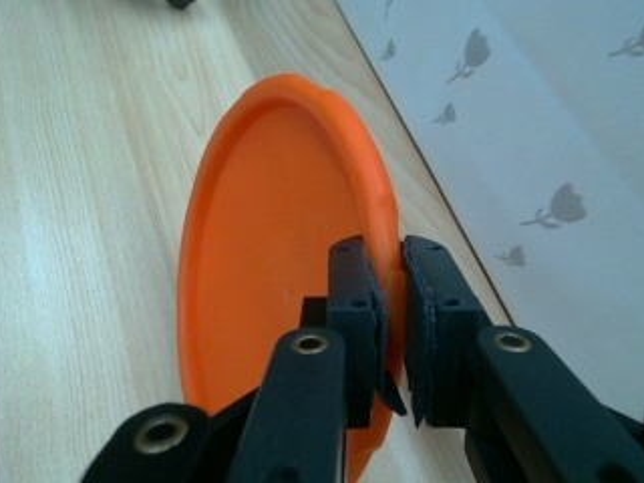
Give the pixel coordinates of the wooden counter.

(63, 202)

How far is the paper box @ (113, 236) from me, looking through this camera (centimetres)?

I can't spot any paper box.

